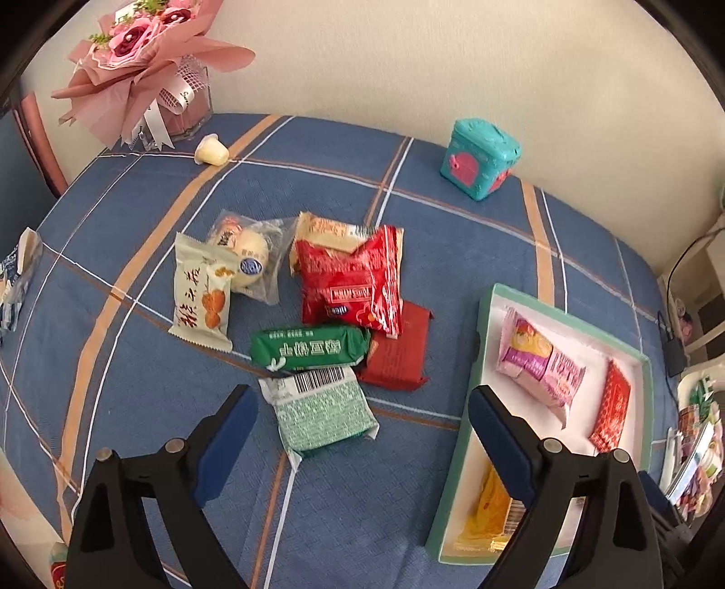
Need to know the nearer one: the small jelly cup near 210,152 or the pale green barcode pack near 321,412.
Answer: Going with the pale green barcode pack.
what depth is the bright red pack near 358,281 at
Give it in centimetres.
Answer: The depth is 17.8 cm.
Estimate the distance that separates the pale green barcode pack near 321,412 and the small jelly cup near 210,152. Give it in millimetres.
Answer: I get 337 mm.
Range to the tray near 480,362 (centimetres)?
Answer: 19.6 cm.
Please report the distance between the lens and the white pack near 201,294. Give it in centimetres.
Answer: The camera is 18.1 cm from the white pack near 201,294.
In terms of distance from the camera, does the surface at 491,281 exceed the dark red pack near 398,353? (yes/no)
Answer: Yes
